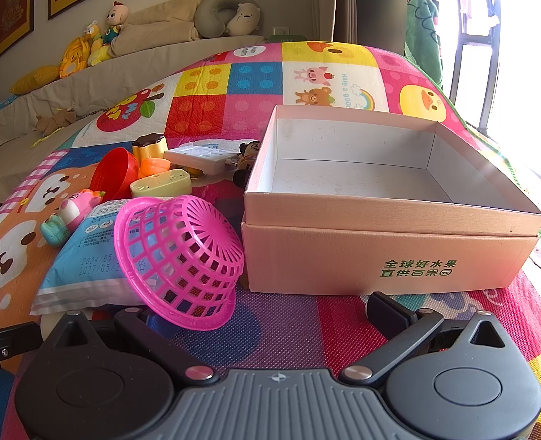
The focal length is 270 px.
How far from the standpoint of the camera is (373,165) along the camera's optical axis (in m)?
0.301

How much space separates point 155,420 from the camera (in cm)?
3.8

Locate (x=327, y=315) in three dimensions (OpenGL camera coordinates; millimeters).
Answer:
(32, -54, -144)

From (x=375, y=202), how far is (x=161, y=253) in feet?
0.316

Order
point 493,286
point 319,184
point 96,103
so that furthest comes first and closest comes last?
point 96,103 > point 319,184 > point 493,286

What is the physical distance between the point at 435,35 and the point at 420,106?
1.052 m

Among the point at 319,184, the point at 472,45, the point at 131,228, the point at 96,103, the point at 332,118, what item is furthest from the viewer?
the point at 472,45

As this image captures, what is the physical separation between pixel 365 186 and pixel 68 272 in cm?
25.7

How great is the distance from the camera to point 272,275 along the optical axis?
0.146 metres

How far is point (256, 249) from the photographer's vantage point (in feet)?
0.438

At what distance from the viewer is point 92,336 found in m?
0.063

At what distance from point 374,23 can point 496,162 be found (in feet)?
2.397

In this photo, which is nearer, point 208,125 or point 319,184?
point 319,184

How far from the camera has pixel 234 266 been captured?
4.83 inches

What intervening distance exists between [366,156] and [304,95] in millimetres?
202

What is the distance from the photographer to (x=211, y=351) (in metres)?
0.127

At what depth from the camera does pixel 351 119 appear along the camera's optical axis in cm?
28.6

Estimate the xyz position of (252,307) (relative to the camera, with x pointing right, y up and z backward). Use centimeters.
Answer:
(-1.1, -5.1, -15.0)

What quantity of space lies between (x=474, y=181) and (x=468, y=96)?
9.776 ft

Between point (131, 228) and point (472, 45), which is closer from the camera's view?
point (131, 228)

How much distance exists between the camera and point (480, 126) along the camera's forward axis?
1936 mm

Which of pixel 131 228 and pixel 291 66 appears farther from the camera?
pixel 291 66

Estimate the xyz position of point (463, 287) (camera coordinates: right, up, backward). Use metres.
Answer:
(0.128, -0.044, -0.142)
